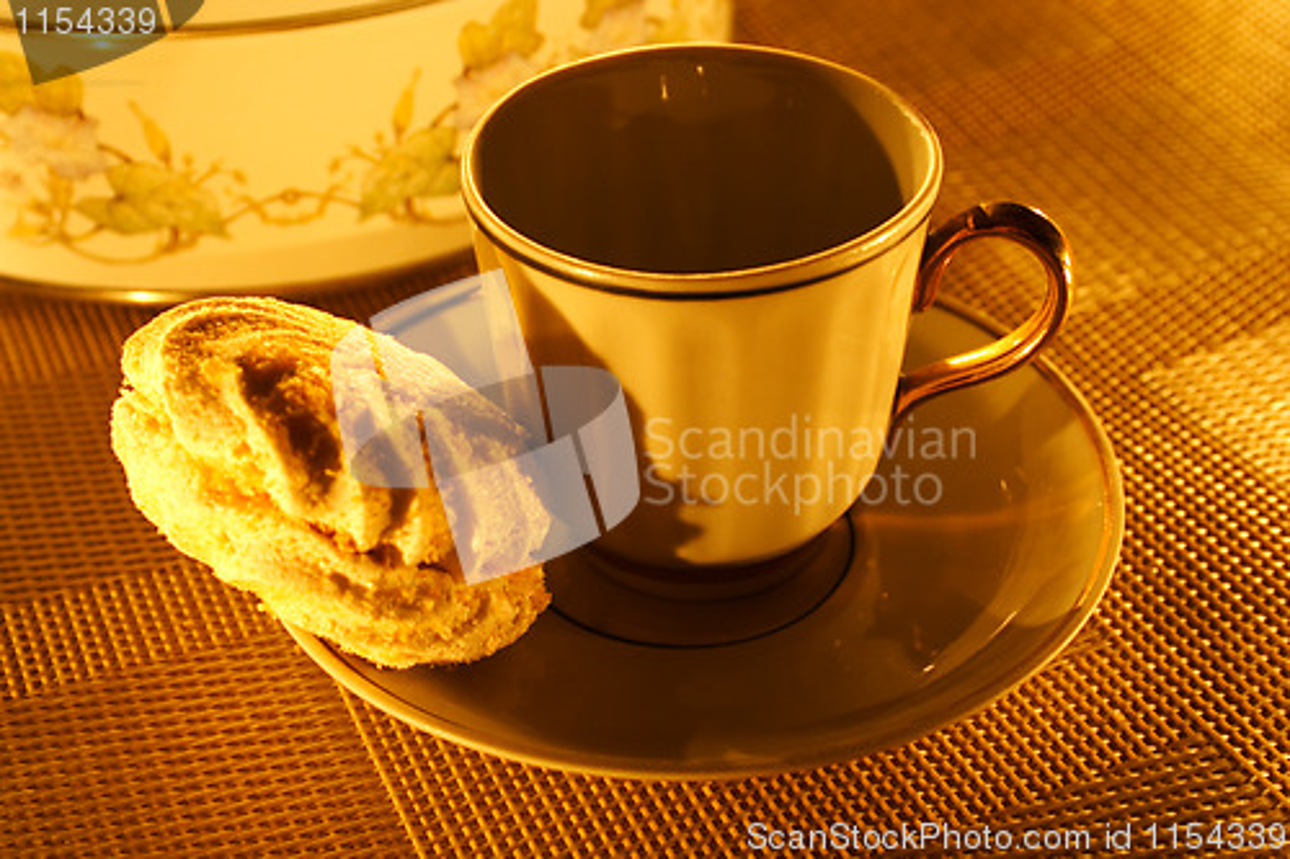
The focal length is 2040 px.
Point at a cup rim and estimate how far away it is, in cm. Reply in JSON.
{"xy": [705, 279], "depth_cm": 30.8}
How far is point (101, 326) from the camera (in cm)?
44.1
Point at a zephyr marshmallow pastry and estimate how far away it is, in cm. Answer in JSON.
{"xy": [313, 496], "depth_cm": 30.6}
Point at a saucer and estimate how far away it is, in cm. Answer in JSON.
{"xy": [850, 653], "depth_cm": 33.4}
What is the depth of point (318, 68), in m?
0.399
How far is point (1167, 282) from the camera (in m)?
0.440
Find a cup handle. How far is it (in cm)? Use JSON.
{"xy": [1017, 339], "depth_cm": 35.3}
